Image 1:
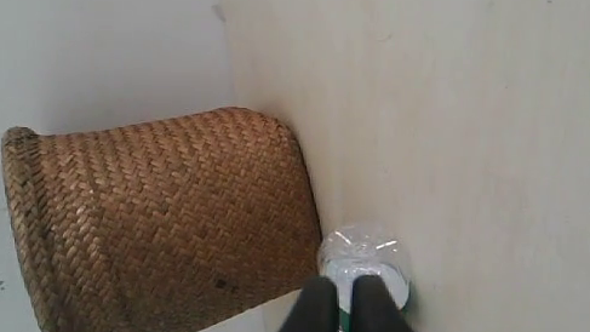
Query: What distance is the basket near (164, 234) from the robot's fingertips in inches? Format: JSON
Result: {"result_in": 15.6}
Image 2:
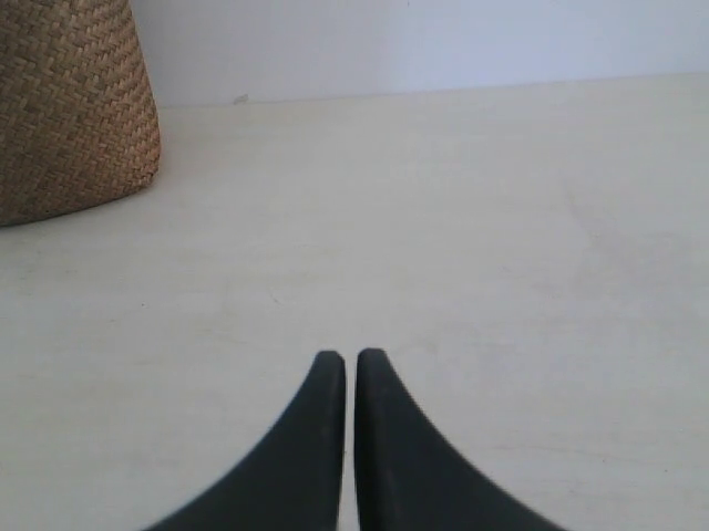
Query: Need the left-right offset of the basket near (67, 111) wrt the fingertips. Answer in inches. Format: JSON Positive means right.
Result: {"right_in": -8.9}
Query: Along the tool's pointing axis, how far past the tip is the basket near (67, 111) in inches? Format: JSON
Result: {"result_in": 13.9}
